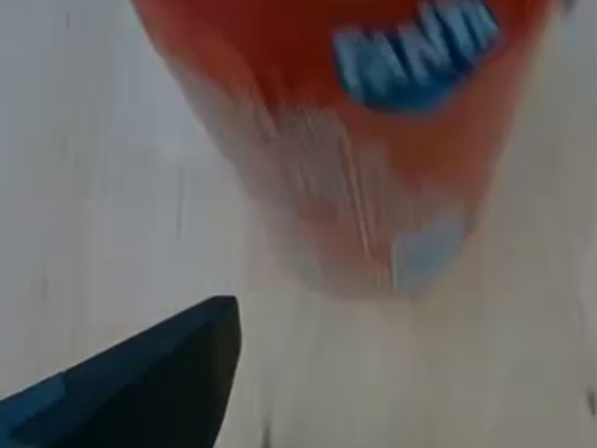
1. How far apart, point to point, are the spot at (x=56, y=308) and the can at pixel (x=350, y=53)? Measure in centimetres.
14.5cm.
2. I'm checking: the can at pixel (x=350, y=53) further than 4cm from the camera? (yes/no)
Yes.
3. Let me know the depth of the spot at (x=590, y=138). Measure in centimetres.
18.6cm.
